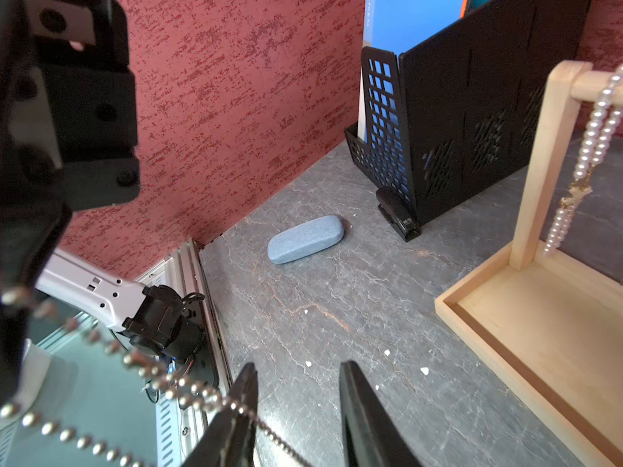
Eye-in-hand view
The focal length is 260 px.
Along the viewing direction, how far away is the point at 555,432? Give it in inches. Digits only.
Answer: 10.7
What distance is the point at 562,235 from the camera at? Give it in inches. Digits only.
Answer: 11.4
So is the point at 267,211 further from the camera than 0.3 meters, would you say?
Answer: yes
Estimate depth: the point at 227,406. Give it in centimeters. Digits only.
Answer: 7.2
